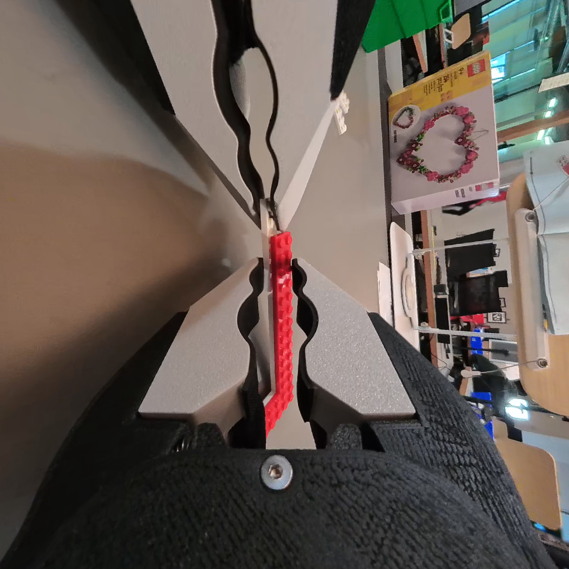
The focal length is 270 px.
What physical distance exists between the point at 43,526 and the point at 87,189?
99 millimetres

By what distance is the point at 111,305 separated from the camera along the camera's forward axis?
103mm

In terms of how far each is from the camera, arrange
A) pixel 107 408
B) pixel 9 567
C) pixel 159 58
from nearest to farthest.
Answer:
pixel 9 567
pixel 107 408
pixel 159 58

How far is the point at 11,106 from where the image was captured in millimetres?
84

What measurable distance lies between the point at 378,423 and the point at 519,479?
2023 millimetres

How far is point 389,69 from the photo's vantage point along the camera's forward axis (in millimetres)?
503

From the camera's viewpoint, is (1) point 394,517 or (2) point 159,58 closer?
(1) point 394,517

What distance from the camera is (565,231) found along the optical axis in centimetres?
34.5

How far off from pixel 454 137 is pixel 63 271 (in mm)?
499

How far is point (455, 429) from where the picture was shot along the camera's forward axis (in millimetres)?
61

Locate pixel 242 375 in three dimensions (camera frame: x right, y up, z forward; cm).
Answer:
(-1.2, -2.5, 7.3)

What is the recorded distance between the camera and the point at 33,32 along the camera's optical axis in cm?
8.9

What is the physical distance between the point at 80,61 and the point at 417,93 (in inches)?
19.84

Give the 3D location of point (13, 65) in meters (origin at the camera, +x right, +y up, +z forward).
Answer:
(-0.087, 0.070, 0.085)

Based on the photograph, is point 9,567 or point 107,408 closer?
point 9,567

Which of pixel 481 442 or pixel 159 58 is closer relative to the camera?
pixel 481 442

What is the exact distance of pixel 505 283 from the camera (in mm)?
4551

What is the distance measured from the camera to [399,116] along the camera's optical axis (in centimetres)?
45.8

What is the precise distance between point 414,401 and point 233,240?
12.3cm

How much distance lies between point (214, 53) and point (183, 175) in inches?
2.28

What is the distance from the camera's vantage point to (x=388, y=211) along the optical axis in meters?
0.439

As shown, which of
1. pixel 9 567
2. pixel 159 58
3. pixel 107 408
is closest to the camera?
pixel 9 567

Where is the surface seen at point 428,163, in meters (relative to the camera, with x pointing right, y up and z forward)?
(0.221, 0.187, 0.423)
